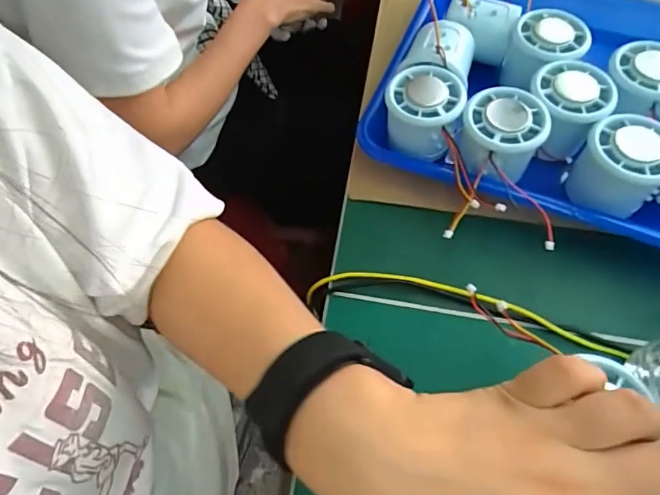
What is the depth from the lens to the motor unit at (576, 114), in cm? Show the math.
Edges: (568, 60), (567, 160)
Real size parallel to the image plane: about 7.5 cm
Size in pixels = sqrt((568 - 567)^2 + (160 - 60)^2) = 100 px
Focal length: about 480 px
Distance from the camera = focal length * real size / size in pixels = 480 * 7.5 / 100 = 36.0 cm
